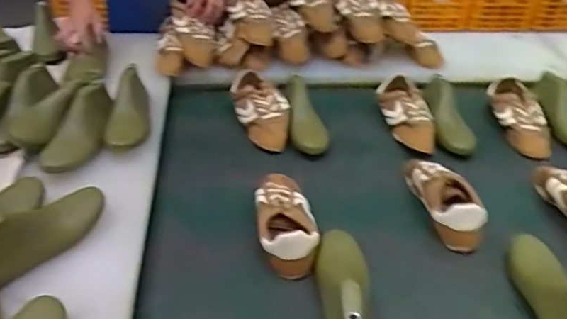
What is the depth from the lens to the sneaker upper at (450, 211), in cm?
96.3
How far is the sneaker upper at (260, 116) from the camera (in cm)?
114.2
